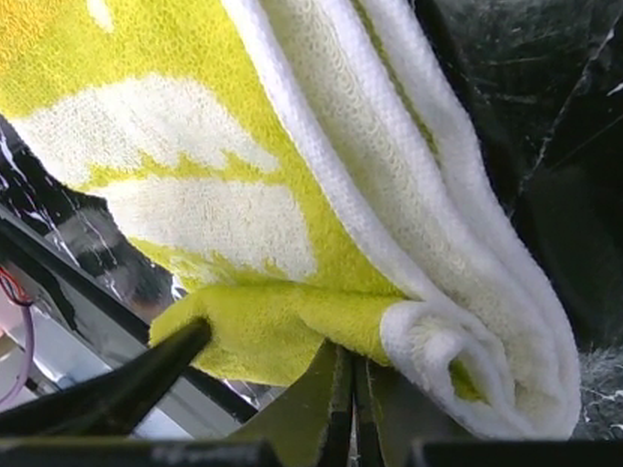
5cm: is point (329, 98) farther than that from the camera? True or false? True
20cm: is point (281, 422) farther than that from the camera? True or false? False
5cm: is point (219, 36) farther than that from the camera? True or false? True
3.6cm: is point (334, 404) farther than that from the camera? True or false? True
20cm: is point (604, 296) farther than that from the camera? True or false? False
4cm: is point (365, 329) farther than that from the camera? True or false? True
